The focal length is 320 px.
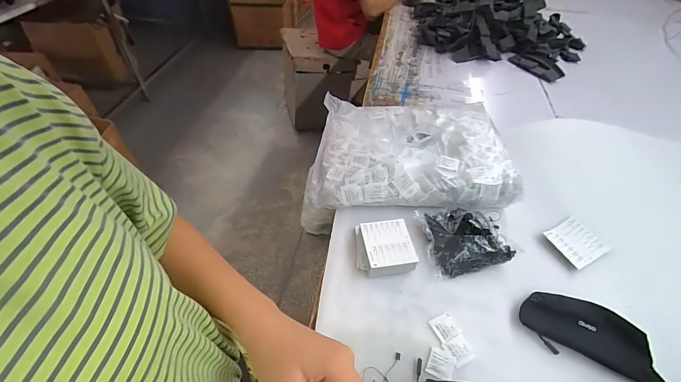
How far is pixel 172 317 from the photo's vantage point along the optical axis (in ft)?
0.711

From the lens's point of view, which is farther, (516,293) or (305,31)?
(305,31)

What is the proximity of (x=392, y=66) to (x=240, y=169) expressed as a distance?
1.220m

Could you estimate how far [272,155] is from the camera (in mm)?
2218

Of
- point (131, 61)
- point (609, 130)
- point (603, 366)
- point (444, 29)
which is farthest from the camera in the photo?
point (131, 61)

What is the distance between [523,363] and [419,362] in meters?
0.170

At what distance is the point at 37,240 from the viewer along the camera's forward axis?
0.165 metres

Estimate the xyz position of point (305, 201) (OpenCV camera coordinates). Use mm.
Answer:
(-170, 51, 1563)

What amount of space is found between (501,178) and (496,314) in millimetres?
279

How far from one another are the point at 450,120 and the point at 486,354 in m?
0.537

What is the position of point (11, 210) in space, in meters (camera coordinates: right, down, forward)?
(-0.164, 0.010, 0.160)

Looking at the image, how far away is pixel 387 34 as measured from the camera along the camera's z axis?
140.7cm

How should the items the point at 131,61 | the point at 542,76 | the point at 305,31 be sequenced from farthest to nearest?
the point at 131,61, the point at 305,31, the point at 542,76

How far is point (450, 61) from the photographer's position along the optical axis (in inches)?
49.21

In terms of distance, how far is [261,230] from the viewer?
1674 millimetres

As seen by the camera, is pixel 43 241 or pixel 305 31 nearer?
pixel 43 241

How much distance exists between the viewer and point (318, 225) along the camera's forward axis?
62.51 inches

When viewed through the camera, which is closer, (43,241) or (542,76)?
(43,241)

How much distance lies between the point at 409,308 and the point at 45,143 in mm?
543

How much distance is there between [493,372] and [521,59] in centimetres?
117.8

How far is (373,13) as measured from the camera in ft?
5.381

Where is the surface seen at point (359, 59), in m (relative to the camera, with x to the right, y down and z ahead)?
(0.110, -0.779, 1.893)

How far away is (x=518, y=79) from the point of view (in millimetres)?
1155
